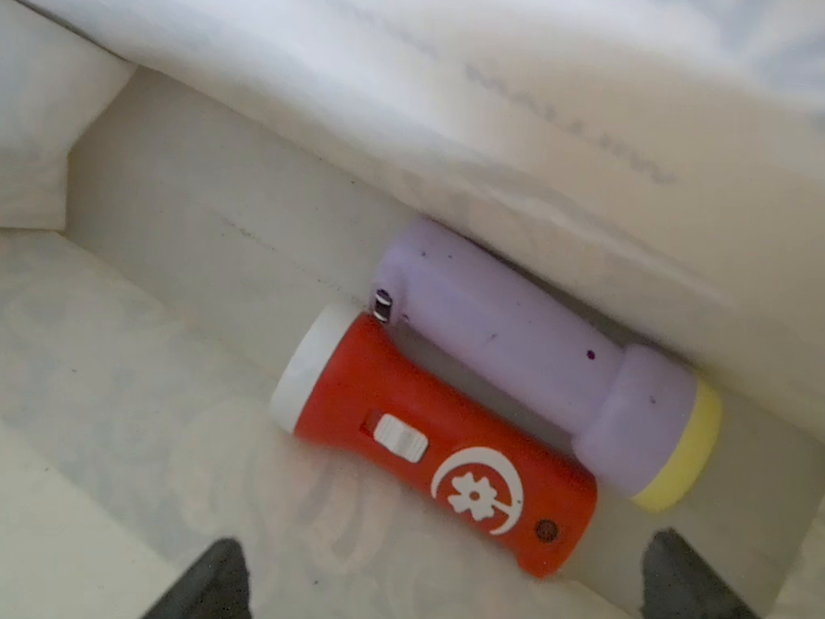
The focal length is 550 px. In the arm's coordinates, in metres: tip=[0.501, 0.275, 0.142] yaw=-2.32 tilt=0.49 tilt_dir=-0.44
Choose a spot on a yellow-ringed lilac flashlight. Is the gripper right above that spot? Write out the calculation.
Yellow-ringed lilac flashlight: pixel (546, 364)
Spot straight below the gripper: (491, 412)
Error right in the image: about 0.018 m
Error up in the image: about 0.018 m
Image right, in the arm's axes = (cos(yaw), sin(yaw)) = (cos(-2.32), sin(-2.32)) = (-0.681, -0.732)
Image up, in the arm's axes = (-sin(yaw), cos(yaw)) = (0.732, -0.681)
Move = error right * image right + error up * image up = 0.018 * (-0.681, -0.732) + 0.018 * (0.732, -0.681) = (0.001, -0.025) m
New position = tip + move = (0.501, 0.275) + (0.001, -0.025) = (0.502, 0.250) m
Length of the move = sqrt(0.001^2 + (-0.025)^2) = 0.025 m
Lined up (within 0.02 m)? 0.025 >= 0.02, so no
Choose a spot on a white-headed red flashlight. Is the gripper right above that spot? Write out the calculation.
White-headed red flashlight: pixel (429, 453)
Spot straight below the gripper: (491, 412)
Error right in the image: about -0.020 m
Error up in the image: about -0.011 m
Image right, in the arm's axes = (cos(yaw), sin(yaw)) = (cos(-2.32), sin(-2.32)) = (-0.681, -0.732)
Image up, in the arm's axes = (-sin(yaw), cos(yaw)) = (0.732, -0.681)
Move = error right * image right + error up * image up = -0.020 * (-0.681, -0.732) + (-0.011) * (0.732, -0.681) = (0.006, 0.022) m
New position = tip + move = (0.501, 0.275) + (0.006, 0.022) = (0.507, 0.297) m
Length of the move = sqrt(0.006^2 + 0.022^2) = 0.023 m
Lined up (within 0.02 m)? 0.023 >= 0.02, so no
